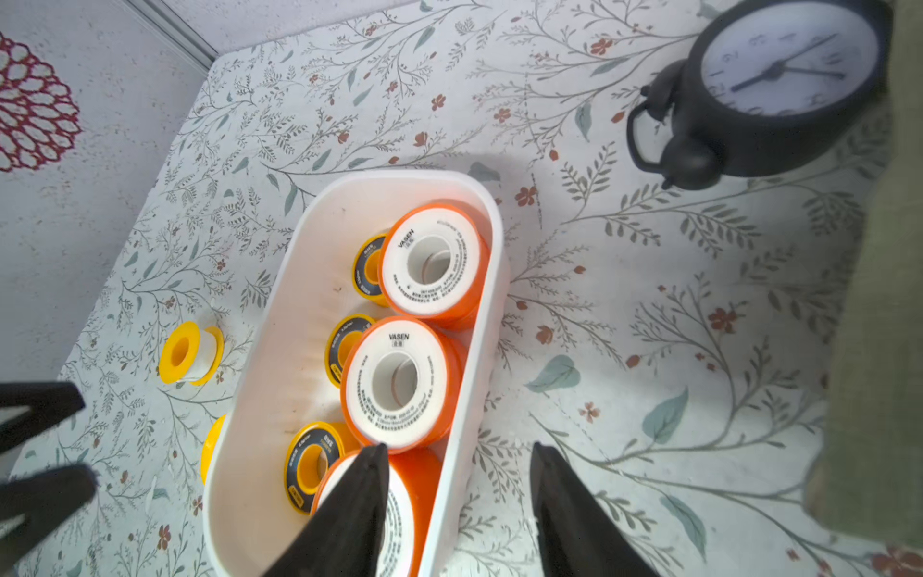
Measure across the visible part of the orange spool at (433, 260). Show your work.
Actual size: about 7.1 cm
Edge pixels: (420, 318), (447, 204)
Apparent size = sqrt((447 - 420)^2 + (318 - 204)^2) = 117 px
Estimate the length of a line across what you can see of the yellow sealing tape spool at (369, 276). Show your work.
Actual size: about 4.9 cm
Edge pixels: (369, 239), (370, 300)
Apparent size = sqrt((370 - 369)^2 + (300 - 239)^2) = 61 px
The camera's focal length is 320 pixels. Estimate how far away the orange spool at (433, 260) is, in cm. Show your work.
Depth = focal length * actual size / apparent size = 320 * 7.1 / 117 = 19.4 cm
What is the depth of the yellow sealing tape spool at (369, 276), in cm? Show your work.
Depth = focal length * actual size / apparent size = 320 * 4.9 / 61 = 25.7 cm
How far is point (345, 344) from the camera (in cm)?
25.0
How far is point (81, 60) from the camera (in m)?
0.489
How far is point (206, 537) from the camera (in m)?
0.190
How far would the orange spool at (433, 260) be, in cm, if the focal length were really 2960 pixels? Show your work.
Depth = focal length * actual size / apparent size = 2960 * 7.1 / 117 = 179.6 cm
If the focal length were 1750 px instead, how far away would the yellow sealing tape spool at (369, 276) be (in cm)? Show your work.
Depth = focal length * actual size / apparent size = 1750 * 4.9 / 61 = 140.6 cm
